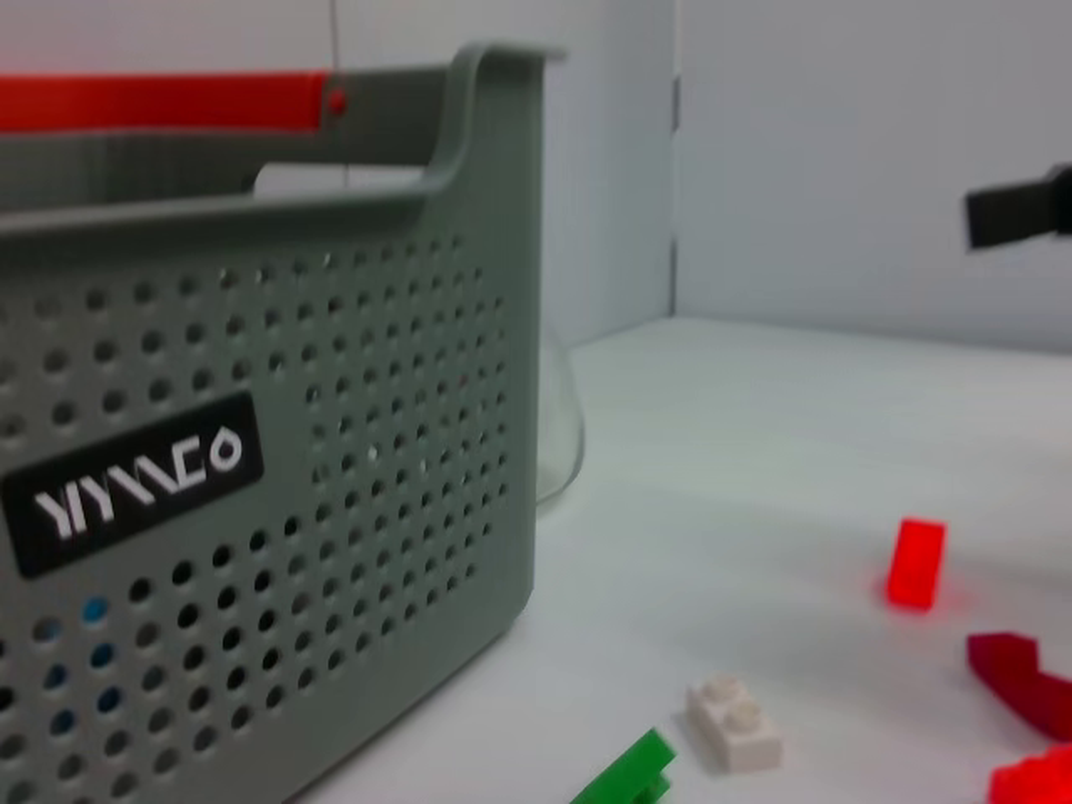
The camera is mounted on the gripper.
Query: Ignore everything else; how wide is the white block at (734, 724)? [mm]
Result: 18 millimeters
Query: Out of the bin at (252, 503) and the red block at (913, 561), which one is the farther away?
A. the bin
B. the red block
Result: B
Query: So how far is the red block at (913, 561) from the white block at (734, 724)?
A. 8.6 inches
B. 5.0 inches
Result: B
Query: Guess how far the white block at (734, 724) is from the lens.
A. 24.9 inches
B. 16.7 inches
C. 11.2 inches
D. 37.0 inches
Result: C
